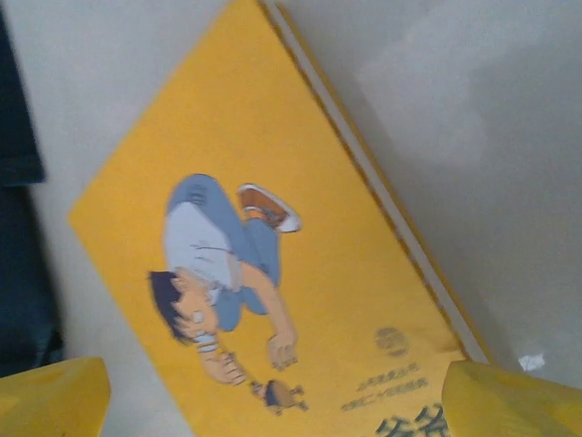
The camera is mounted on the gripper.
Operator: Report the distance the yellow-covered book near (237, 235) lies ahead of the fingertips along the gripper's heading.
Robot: 4.9 centimetres
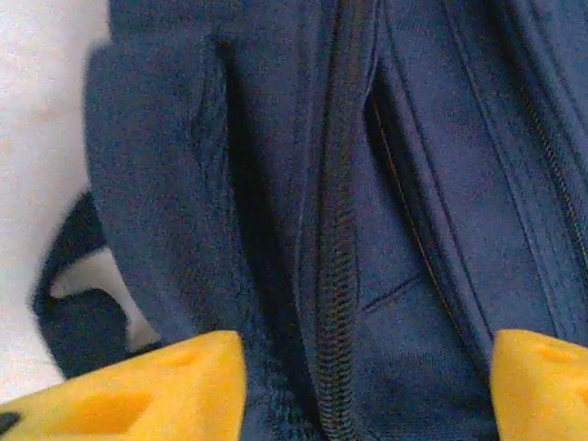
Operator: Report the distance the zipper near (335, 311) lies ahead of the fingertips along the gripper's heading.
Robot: 1.4 centimetres
